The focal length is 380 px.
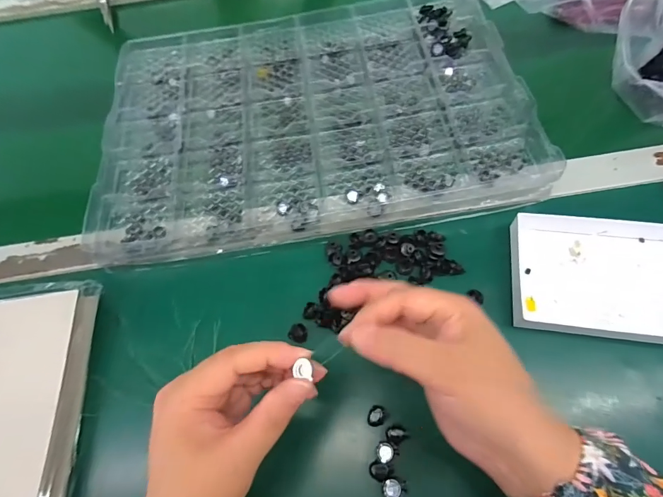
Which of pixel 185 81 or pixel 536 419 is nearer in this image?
pixel 536 419

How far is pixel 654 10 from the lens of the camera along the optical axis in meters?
0.354

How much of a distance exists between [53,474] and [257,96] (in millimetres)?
397

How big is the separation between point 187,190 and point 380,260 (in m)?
0.207

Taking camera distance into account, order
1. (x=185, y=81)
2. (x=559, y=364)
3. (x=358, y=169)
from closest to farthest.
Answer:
1. (x=559, y=364)
2. (x=358, y=169)
3. (x=185, y=81)

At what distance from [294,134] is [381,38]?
187mm

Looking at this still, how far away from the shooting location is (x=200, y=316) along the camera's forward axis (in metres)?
0.353

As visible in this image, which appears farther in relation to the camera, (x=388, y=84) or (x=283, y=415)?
(x=388, y=84)

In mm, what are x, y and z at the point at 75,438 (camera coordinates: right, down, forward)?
(-199, 148, 312)

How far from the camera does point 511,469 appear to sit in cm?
18.6

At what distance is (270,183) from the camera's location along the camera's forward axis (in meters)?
0.386

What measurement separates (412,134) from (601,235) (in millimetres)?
205

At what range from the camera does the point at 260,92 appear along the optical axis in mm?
453

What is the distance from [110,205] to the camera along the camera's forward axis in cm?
38.9

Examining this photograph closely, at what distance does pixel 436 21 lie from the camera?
450 millimetres

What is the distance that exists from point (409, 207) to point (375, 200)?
34 millimetres

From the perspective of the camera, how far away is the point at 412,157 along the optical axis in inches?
14.77

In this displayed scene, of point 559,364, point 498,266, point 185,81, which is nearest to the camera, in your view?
point 559,364

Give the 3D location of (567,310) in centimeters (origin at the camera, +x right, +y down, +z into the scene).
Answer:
(20.1, 5.2, 30.8)

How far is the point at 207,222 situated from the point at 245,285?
7.2 centimetres

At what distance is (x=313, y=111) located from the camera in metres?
0.429

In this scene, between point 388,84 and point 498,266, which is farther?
point 388,84

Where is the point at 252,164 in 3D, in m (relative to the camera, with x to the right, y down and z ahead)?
(-0.081, -0.087, 0.400)
